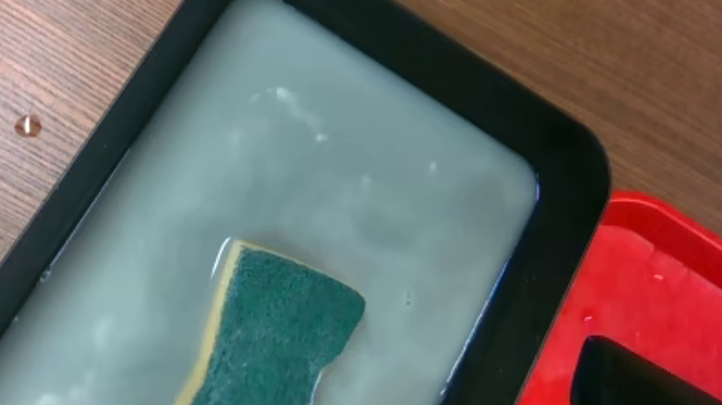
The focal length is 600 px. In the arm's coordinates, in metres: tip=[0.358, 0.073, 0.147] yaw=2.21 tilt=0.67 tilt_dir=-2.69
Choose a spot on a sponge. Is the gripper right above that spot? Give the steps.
Sponge: at (286, 314)
Going straight down, the gripper lands at: (221, 319)
Error right in the picture: about 0.025 m
Error up in the picture: about 0.003 m
Picture right, in the arm's axes = (cos(yaw), sin(yaw)) = (cos(2.21), sin(2.21)) = (-0.597, 0.803)
Picture up, in the arm's axes = (-sin(yaw), cos(yaw)) = (-0.803, -0.597)
Move = error right * picture right + error up * picture up = 0.025 * (-0.597, 0.803) + 0.003 * (-0.803, -0.597) = (-0.017, 0.018) m
Target = tip + move = (0.358, 0.073) + (-0.017, 0.018) = (0.341, 0.091) m
Distance to move = sqrt((-0.017)^2 + 0.018^2) = 0.025 m
Lined up (within 0.02 m)? 0.025 >= 0.02, so no
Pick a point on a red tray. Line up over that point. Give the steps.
Red tray: at (673, 294)
Going straight down, the gripper lands at: (221, 319)
Error right in the picture: about 0.216 m
Error up in the picture: about 0.011 m
Picture right, in the arm's axes = (cos(yaw), sin(yaw)) = (cos(2.21), sin(2.21)) = (-0.597, 0.803)
Picture up, in the arm's axes = (-sin(yaw), cos(yaw)) = (-0.803, -0.597)
Move = error right * picture right + error up * picture up = 0.216 * (-0.597, 0.803) + 0.011 * (-0.803, -0.597) = (-0.138, 0.167) m
Target = tip + move = (0.358, 0.073) + (-0.138, 0.167) = (0.220, 0.240) m
Distance to move = sqrt((-0.138)^2 + 0.167^2) = 0.217 m
Lined up before the move (within 0.02 m)? 0.217 >= 0.02, so no
